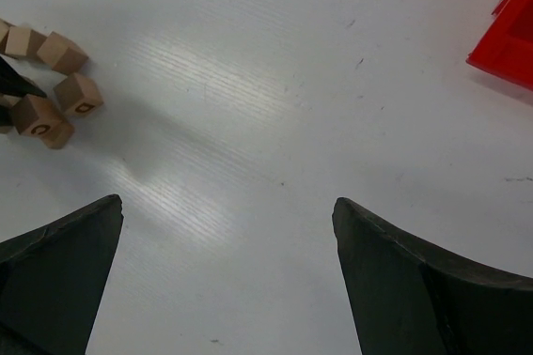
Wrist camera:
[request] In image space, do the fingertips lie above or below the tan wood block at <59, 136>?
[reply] below
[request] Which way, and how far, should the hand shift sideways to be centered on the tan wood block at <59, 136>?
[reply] left 18.3 cm
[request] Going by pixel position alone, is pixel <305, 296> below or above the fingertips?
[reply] below
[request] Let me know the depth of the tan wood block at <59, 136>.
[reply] approx. 38.2 cm
